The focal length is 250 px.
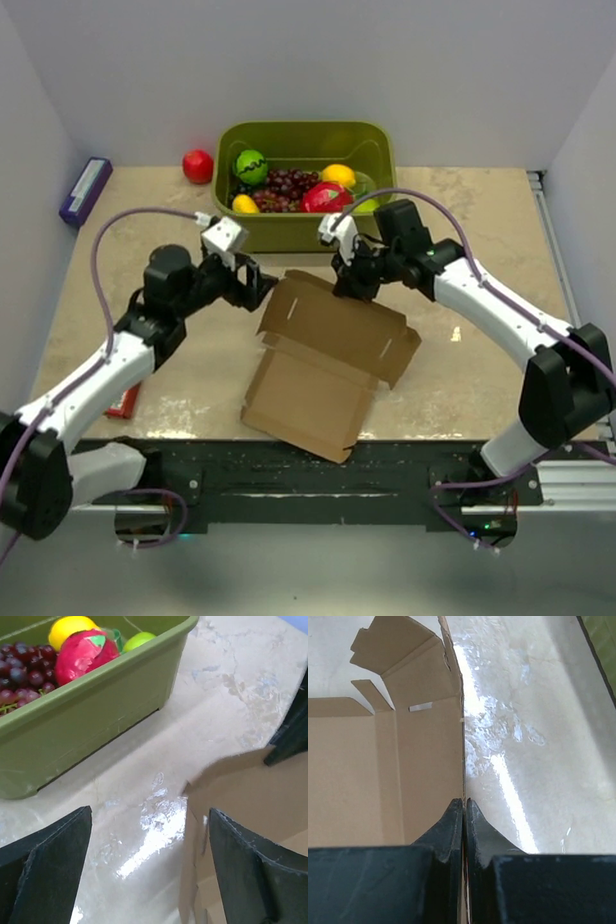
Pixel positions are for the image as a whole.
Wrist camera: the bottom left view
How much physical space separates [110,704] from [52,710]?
8.1cm

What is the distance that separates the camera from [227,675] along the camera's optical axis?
497mm

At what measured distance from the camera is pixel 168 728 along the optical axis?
0.425m

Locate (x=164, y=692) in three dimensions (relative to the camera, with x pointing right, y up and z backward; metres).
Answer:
(0.016, 0.119, -0.386)

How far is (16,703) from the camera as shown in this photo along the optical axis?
359 mm

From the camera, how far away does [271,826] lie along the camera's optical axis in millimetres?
298

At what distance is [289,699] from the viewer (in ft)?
1.568

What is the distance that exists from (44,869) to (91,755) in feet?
1.024

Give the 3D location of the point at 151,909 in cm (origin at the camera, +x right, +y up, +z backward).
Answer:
(-0.3, -16.7, -29.6)

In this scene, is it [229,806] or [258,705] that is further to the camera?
[258,705]

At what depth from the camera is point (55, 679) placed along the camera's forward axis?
390 millimetres

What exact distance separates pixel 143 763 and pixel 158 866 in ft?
0.498

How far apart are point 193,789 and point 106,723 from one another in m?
0.185

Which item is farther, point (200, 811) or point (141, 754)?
point (141, 754)

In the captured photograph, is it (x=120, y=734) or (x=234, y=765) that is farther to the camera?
(x=120, y=734)

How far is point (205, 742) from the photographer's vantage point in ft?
1.363

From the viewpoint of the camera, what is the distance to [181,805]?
0.361 meters

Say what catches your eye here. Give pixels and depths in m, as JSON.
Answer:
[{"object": "box", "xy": [274, 798], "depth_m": 0.267}]
